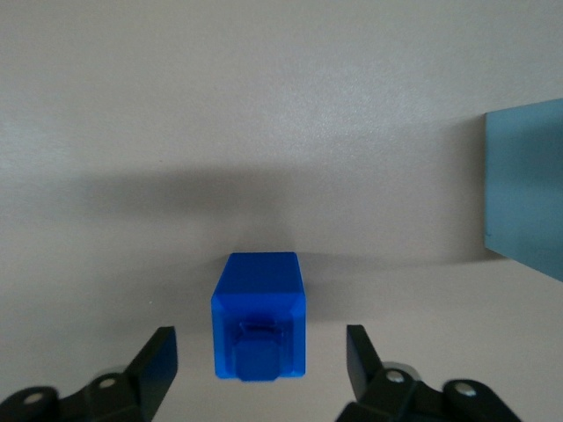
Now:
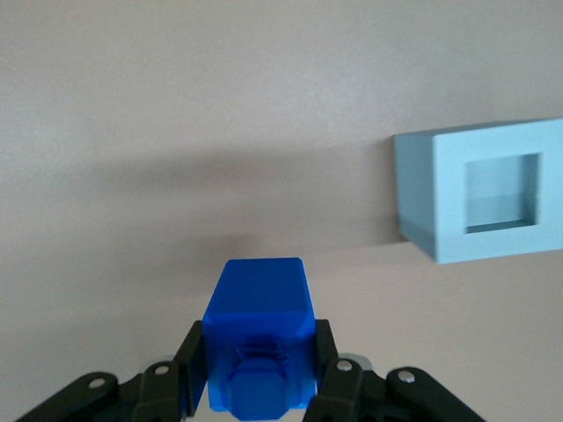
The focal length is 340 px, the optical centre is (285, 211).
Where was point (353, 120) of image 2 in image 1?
[431, 91]
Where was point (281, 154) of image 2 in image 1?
[330, 134]
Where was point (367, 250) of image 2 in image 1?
[439, 270]
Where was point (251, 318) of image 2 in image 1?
moved
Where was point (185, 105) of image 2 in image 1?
[201, 60]
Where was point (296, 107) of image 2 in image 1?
[354, 70]
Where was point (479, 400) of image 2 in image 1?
out of view
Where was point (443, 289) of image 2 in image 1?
[538, 327]
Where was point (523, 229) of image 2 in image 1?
out of view
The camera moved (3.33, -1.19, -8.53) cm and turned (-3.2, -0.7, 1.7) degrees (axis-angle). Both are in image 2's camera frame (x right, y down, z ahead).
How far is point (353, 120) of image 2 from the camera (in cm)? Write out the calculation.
Same point in image 1: (431, 91)
Lens distortion: small
Corrected for the turn = (431, 91) rotated by (3.2, 0.7, -1.7) degrees = (435, 64)
Disparity in x = 435 − 353 = 82 px
Pixels from centre = 435 − 285 = 150 px
Depth = (focal length × move right − pixels from centre × move ahead) / disparity = (340 × 3.33 − 150 × (-8.53)) / 82 = (1132.2 − (-1279.5)) / 82 = 2411.7 / 82 = 29.4 cm
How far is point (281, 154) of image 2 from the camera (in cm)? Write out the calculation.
Same point in image 1: (330, 134)
Lens distortion: small
Corrected for the turn = (330, 134) rotated by (3.2, 0.7, -1.7) degrees = (332, 112)
Disparity in x = 332 − 281 = 51 px
Pixels from centre = 332 − 285 = 47 px
Depth = (focal length × move right − pixels from centre × move ahead) / disparity = (340 × 3.33 − 47 × (-8.53)) / 51 = (1132.2 − (-400.91)) / 51 = 1533.11 / 51 = 30.1 cm
